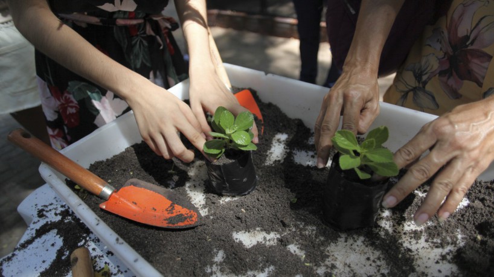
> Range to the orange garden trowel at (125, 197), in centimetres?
52.1 cm
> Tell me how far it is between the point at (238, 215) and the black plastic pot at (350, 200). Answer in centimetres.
15.4 cm
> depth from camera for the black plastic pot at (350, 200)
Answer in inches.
18.4 in
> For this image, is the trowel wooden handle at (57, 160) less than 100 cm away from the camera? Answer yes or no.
Yes
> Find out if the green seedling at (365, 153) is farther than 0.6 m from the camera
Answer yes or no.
No
